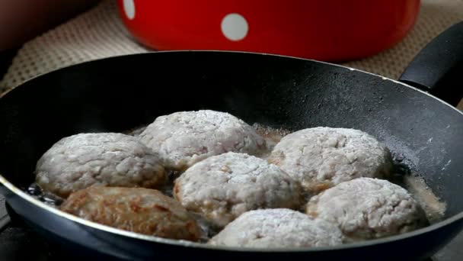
* **the meatball at (133, 211) range from camera:** 49.3 cm
* **the meatball at (133, 211) actual length:** 7.0 cm
